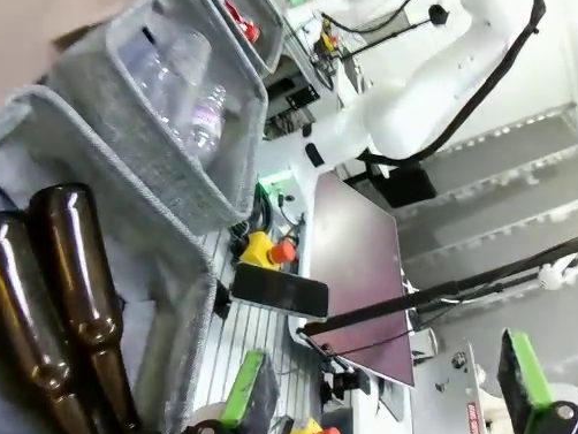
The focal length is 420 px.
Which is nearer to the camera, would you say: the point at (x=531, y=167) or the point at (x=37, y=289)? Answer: The point at (x=37, y=289).
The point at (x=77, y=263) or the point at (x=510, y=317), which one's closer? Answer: The point at (x=77, y=263).
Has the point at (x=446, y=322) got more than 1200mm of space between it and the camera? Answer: Yep.
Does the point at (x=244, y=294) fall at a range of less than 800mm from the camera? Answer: Yep.
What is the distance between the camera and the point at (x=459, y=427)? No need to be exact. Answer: Approximately 900mm.
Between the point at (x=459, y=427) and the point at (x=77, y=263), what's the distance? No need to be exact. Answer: Approximately 994mm.
